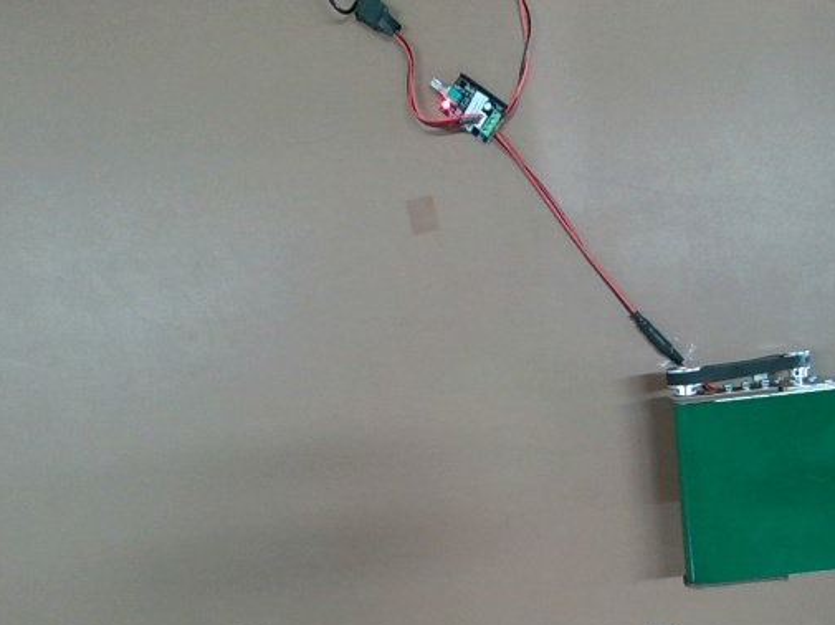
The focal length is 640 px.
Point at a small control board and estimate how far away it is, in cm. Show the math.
Position in the image: (467, 98)
Edge pixels: (435, 79), (497, 126)
Span in pixels = √((497 - 435)² + (126 - 79)²) = 78 px
Actual span ≈ 6.5 cm
Depth = focal length · actual span / span in pixels = 640 · 6.5 / 78 = 53.3 cm
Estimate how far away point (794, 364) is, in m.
0.518
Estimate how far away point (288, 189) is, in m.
0.552
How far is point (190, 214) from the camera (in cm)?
55.8
